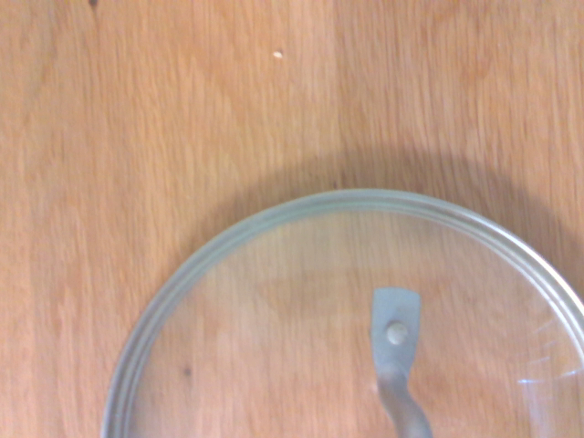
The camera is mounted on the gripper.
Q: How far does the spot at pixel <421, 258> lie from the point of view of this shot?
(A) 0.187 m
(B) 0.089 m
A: A
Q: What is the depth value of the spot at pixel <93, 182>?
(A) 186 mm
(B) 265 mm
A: A
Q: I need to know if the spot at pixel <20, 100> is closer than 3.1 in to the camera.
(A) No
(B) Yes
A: A
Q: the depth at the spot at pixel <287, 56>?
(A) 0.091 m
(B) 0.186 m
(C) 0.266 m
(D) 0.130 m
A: B
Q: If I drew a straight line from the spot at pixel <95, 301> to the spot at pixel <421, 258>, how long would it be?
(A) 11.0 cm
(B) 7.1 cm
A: A
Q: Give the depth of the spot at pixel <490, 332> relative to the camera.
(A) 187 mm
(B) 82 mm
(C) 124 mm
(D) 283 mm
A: A
